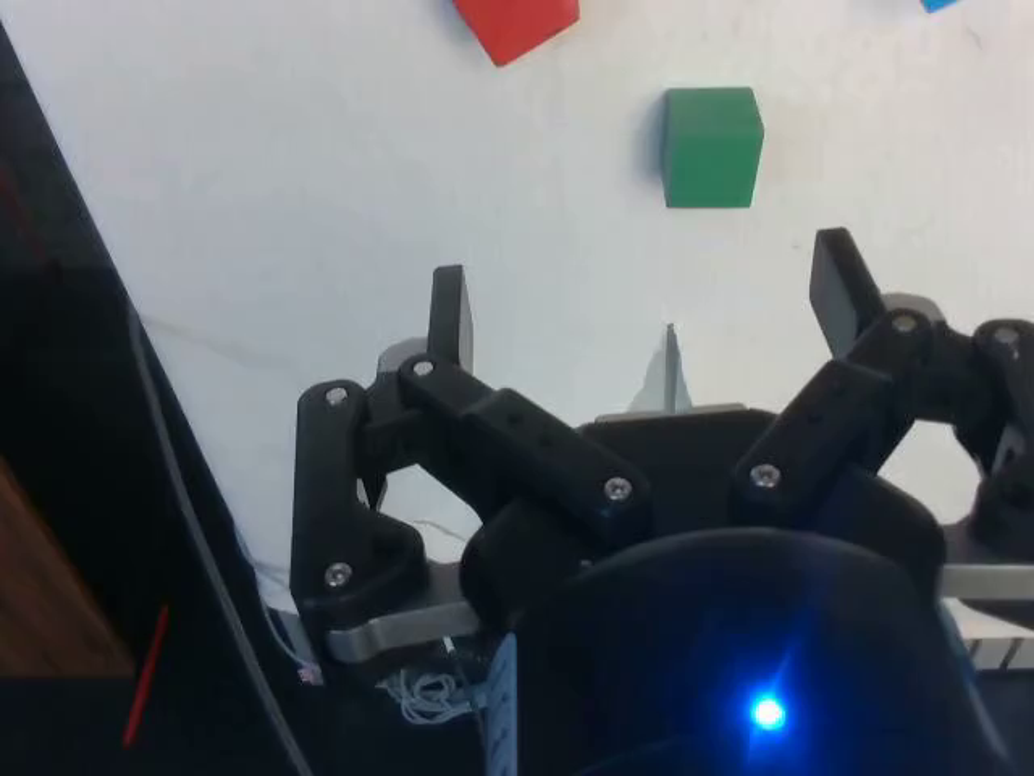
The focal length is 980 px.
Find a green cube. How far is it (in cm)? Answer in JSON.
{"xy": [713, 125], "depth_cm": 54.1}
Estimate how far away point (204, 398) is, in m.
0.767
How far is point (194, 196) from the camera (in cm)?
63.2
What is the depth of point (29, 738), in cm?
110.9
